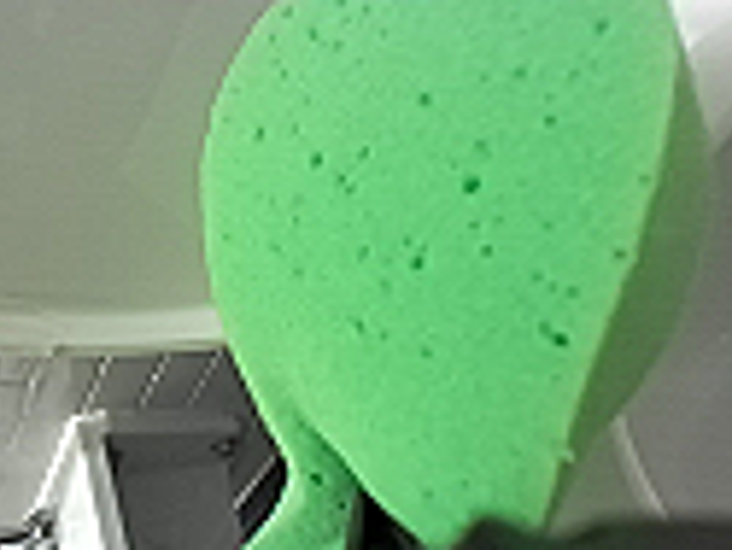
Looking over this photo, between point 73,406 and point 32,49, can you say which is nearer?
point 32,49

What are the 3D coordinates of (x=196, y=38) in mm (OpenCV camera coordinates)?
(-59, -82, 172)

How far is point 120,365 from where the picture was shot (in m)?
0.686

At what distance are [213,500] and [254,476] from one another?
0.255 meters

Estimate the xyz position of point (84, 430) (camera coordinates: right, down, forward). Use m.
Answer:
(-0.403, 0.223, 0.701)

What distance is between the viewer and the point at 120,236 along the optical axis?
0.658 ft

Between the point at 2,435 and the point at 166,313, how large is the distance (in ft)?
2.061

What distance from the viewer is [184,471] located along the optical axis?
2.917ft

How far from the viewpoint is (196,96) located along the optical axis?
0.183m

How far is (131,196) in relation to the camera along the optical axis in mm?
193

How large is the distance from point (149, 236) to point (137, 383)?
1.987 feet

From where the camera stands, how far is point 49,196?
0.182 meters

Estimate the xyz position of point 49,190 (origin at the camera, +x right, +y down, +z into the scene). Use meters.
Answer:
(-0.117, -0.032, 0.181)

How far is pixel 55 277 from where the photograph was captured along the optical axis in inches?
7.81

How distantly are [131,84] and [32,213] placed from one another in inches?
2.46

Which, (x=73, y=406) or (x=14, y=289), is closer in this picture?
(x=14, y=289)

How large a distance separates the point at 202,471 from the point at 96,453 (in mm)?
261

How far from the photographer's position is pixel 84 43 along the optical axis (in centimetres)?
16.1

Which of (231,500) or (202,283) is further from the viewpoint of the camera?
(231,500)

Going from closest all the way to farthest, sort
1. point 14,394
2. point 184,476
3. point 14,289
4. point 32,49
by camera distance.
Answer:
point 32,49 < point 14,289 < point 14,394 < point 184,476

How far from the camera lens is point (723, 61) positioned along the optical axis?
159 mm

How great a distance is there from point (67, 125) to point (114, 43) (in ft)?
0.109

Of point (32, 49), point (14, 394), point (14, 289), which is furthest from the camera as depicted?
point (14, 394)
